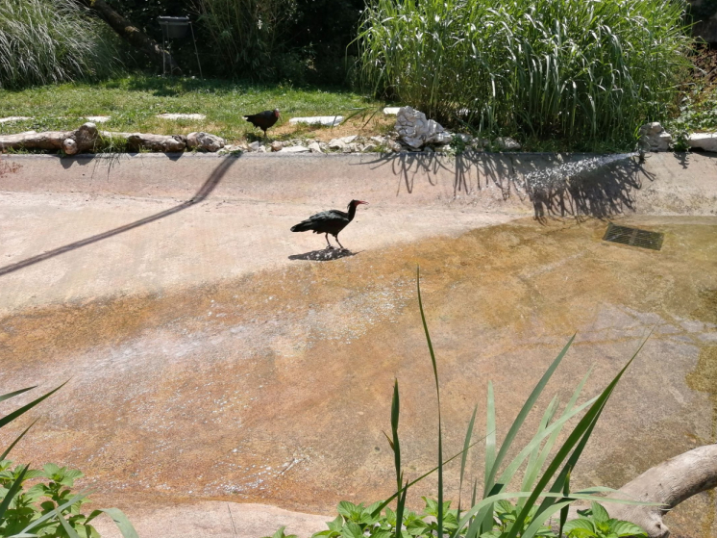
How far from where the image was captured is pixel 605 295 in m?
4.59

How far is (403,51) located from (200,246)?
3493 millimetres

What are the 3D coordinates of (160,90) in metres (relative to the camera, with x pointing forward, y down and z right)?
(9.22, -2.65, -2.95)

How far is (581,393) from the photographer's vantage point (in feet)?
11.4

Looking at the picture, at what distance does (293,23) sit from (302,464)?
10.3 meters

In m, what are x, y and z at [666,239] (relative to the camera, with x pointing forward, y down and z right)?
(5.74, -0.28, 2.86)

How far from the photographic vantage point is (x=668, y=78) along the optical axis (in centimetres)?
741

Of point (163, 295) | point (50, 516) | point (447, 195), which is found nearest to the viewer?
point (50, 516)

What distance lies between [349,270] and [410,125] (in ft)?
8.63

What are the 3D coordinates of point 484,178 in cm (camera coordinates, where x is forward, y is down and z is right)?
(644, -94, 132)

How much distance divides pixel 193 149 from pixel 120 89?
361 centimetres

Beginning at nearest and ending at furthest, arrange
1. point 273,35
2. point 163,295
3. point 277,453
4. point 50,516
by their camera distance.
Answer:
point 50,516 → point 277,453 → point 163,295 → point 273,35

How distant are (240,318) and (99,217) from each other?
217 cm

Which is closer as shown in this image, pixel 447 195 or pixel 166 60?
pixel 447 195

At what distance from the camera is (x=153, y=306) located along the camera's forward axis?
4.21 meters

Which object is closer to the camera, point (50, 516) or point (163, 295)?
point (50, 516)

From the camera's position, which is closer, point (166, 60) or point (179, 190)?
point (179, 190)

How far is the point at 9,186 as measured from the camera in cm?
592

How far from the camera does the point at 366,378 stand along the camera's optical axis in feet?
11.7

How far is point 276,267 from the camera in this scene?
189 inches

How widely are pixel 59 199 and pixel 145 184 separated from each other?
2.59ft

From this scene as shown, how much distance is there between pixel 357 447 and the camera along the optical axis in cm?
303

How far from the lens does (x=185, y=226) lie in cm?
539
